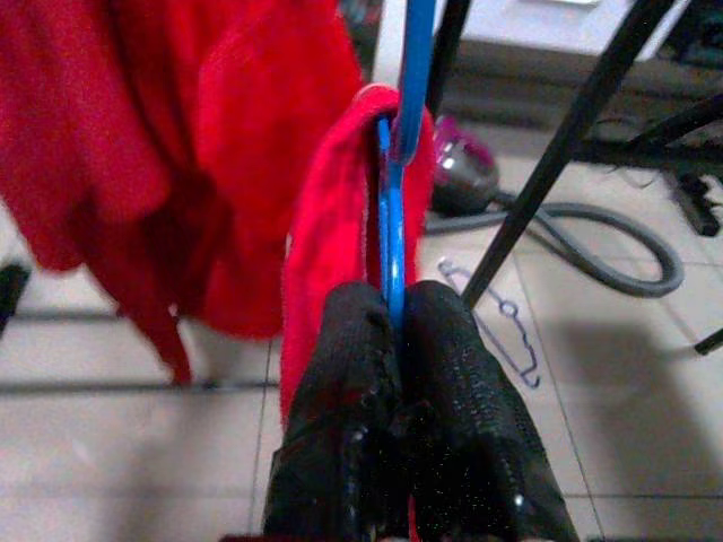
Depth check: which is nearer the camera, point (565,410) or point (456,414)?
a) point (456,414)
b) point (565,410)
a
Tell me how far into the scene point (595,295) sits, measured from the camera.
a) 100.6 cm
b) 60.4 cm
a
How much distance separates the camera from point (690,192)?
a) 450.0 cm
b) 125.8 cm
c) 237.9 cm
b
